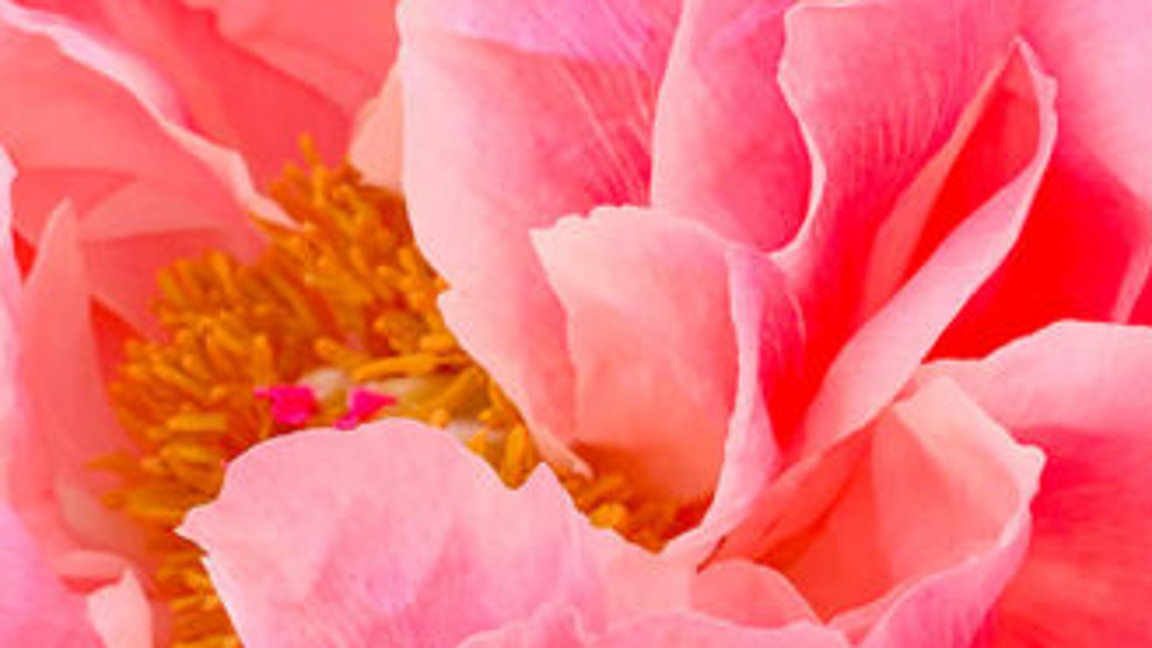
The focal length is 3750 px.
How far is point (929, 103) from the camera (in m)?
0.307
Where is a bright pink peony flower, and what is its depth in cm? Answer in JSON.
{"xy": [474, 471], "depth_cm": 29.3}
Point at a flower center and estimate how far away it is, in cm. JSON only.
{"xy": [306, 380], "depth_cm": 35.6}
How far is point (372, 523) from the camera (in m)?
0.294
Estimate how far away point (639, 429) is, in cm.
32.8
